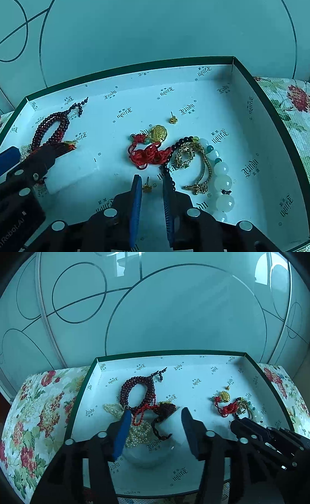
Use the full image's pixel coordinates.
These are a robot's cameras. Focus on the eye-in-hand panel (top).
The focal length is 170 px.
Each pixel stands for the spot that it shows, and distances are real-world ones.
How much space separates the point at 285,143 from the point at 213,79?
0.429 feet

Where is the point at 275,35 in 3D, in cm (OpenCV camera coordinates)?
(20.0, -15.5, 19.9)

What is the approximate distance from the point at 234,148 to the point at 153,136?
0.251ft

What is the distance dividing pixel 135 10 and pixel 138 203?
0.235 m

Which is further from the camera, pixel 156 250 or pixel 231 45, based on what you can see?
pixel 231 45

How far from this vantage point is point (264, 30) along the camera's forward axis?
19.8 centimetres

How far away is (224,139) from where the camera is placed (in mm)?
150

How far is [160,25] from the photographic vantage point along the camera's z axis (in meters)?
0.215

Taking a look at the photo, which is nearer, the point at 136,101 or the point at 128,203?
the point at 128,203

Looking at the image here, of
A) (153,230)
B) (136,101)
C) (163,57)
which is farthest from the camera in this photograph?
(163,57)

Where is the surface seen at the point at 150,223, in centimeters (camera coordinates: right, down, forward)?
(-0.3, 7.1, 11.0)

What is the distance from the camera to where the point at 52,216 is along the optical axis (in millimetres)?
120

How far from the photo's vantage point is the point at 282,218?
0.089 m

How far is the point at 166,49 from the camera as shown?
0.795ft

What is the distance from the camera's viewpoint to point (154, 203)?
0.397 ft

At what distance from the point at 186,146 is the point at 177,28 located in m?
0.175

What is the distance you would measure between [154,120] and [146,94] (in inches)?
1.91

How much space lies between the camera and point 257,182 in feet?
0.380

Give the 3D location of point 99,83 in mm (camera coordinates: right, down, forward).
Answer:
(-75, -59, 220)

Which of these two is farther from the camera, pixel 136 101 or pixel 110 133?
pixel 136 101

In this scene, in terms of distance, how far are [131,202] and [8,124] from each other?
23.8 centimetres

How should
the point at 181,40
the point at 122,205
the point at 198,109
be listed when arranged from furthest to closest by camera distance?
the point at 181,40
the point at 198,109
the point at 122,205

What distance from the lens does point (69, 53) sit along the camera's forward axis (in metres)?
0.245
